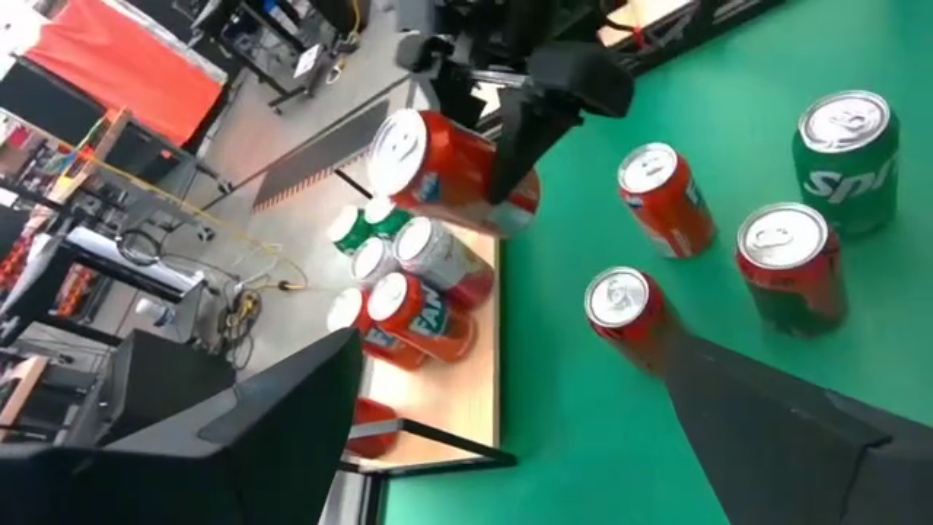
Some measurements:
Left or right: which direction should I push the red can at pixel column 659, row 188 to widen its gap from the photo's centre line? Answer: Right.
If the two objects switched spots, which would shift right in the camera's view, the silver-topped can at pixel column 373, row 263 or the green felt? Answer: The silver-topped can.
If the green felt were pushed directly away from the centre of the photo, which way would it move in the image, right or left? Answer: Right.
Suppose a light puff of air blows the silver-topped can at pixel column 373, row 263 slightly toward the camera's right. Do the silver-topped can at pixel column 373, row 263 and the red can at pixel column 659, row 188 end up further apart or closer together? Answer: Closer together.
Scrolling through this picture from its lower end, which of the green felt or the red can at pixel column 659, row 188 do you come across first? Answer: The green felt.
